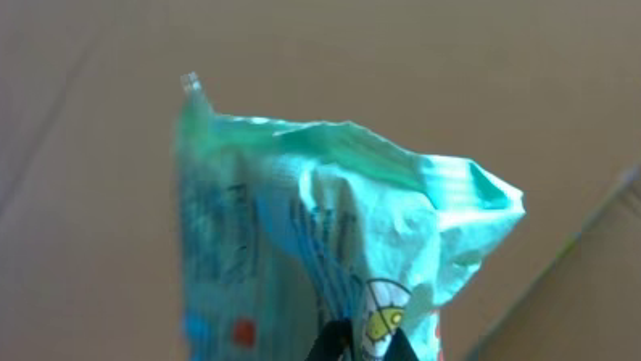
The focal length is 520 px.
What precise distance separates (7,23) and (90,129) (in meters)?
0.067

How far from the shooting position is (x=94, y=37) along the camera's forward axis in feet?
0.903

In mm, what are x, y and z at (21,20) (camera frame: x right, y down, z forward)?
(-141, -76, 258)

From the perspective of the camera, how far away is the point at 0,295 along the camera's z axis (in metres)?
0.336

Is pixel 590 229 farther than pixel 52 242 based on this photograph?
Yes

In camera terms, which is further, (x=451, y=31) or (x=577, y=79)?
(x=577, y=79)

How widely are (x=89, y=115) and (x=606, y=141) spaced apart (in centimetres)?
51.1

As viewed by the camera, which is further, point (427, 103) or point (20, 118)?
point (427, 103)

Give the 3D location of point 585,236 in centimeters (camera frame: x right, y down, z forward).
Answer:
(37.4, 7.9, 70.7)

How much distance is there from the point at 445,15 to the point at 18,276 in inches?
12.74

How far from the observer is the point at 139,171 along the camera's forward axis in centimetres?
32.8

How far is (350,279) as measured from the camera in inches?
3.45

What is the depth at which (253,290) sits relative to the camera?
108 mm

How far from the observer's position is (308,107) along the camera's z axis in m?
0.356

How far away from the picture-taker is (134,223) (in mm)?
348

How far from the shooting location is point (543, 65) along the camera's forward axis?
0.436m

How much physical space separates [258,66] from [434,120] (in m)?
0.160

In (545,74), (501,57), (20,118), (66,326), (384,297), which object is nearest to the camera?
(384,297)

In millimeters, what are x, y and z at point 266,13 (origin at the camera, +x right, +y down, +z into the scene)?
(-31, -98, 307)

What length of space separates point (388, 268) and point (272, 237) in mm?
27

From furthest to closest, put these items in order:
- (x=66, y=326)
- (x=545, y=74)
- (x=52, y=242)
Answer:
(x=545, y=74), (x=66, y=326), (x=52, y=242)

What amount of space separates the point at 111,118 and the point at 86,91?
21mm

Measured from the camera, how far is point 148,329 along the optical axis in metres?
0.404
